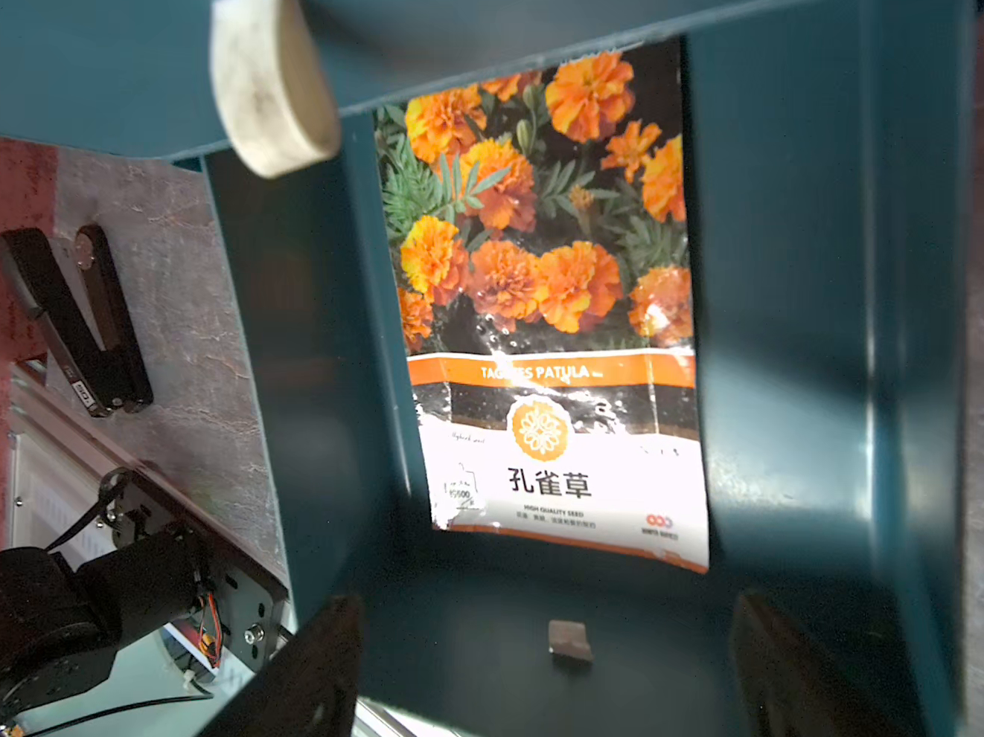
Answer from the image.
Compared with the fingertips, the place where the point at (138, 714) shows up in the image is lower.
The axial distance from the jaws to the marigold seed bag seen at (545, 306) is 10 centimeters.
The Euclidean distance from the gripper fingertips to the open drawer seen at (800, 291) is 11 centimeters.
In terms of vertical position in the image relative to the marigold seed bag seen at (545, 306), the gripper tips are further down.
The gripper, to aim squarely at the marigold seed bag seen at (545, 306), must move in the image up.
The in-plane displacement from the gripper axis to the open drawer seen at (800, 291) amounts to 7 centimeters right and 4 centimeters up.
